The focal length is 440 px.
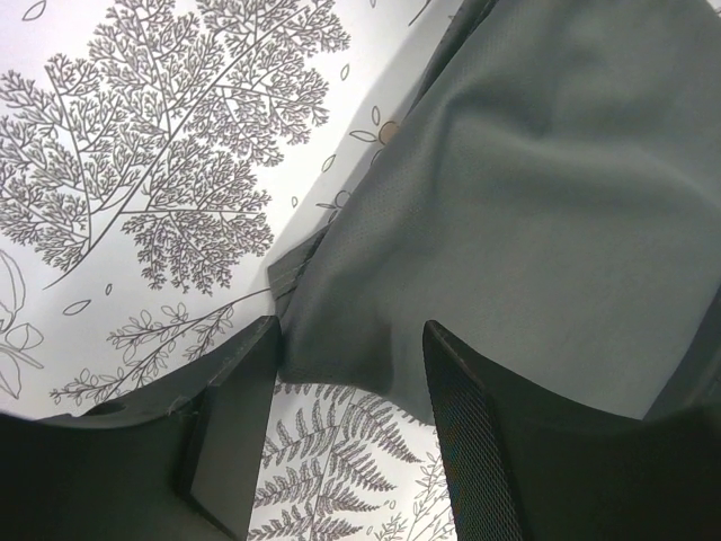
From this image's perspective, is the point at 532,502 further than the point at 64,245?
No

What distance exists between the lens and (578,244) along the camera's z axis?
7.35 inches

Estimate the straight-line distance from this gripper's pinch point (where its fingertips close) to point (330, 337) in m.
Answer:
0.013

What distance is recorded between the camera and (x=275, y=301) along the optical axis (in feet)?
0.562

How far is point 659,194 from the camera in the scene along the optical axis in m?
0.187

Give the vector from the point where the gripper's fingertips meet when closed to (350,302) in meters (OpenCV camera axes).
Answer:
(0.001, -0.008, 0.009)

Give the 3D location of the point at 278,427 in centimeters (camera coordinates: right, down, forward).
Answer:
(-3.1, 6.4, 18.5)

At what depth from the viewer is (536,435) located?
0.057 m

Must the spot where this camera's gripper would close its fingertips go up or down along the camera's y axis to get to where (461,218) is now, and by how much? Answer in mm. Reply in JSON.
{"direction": "up", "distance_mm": 39}

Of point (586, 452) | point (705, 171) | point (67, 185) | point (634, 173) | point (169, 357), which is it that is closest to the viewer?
point (586, 452)

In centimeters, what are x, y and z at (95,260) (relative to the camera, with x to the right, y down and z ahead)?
(-8.4, -0.4, 14.3)

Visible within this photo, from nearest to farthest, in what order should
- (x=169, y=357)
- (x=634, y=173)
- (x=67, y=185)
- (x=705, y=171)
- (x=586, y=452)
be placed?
(x=586, y=452)
(x=67, y=185)
(x=169, y=357)
(x=634, y=173)
(x=705, y=171)

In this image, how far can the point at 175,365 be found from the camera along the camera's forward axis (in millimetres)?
162

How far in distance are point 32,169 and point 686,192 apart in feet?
0.818

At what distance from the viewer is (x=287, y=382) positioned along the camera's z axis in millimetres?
165

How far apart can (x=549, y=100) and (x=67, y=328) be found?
0.190 metres

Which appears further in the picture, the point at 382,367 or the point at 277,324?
the point at 382,367

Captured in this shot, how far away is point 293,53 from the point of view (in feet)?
0.497

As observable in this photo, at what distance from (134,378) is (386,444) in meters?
0.117

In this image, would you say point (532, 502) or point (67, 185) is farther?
point (67, 185)

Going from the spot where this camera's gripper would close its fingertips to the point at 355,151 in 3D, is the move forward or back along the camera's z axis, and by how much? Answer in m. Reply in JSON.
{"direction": "forward", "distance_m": 0.019}

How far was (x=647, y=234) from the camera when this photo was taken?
0.628ft

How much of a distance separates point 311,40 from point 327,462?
0.568 ft

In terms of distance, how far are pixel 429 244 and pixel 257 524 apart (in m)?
0.143

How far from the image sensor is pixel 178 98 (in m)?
0.141

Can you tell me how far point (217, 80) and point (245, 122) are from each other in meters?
0.015

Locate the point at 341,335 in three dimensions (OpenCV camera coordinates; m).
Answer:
(-0.004, 0.022, 0.162)
